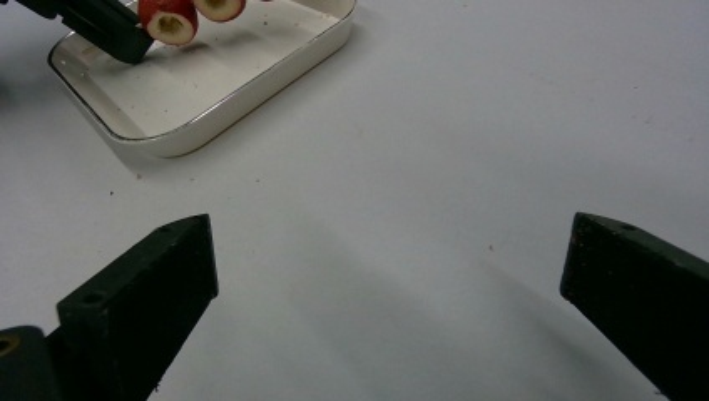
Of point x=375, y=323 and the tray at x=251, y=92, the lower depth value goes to point x=375, y=323.
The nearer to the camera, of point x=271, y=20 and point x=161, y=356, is point x=161, y=356.
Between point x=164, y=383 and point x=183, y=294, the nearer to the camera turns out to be point x=183, y=294.
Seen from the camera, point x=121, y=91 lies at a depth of 20.9 centimetres.
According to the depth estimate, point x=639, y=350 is 6.9 centimetres from the camera.
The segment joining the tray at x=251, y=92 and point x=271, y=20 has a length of 8.6 centimetres.
